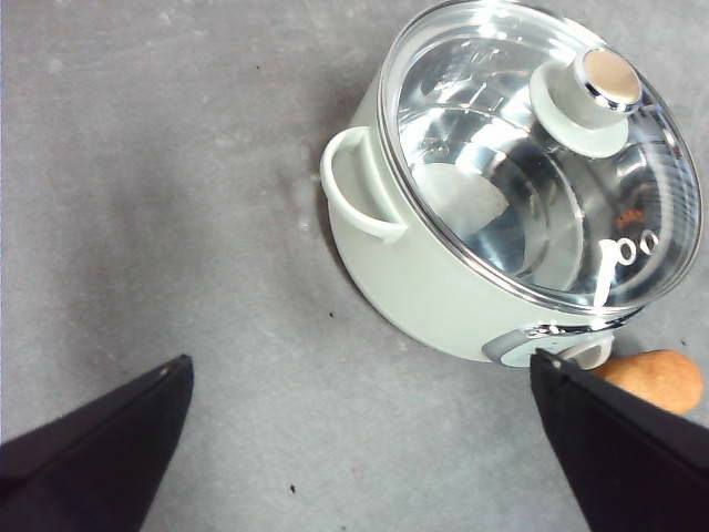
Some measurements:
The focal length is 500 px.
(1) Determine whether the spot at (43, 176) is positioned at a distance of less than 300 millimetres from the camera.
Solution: no
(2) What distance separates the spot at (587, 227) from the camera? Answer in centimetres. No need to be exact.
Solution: 41 centimetres
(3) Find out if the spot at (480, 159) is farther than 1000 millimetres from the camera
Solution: no
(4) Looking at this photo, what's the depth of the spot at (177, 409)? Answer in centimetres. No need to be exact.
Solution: 12 centimetres
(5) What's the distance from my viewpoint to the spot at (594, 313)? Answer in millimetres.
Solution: 291 millimetres
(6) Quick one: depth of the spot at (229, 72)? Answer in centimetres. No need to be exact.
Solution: 45 centimetres
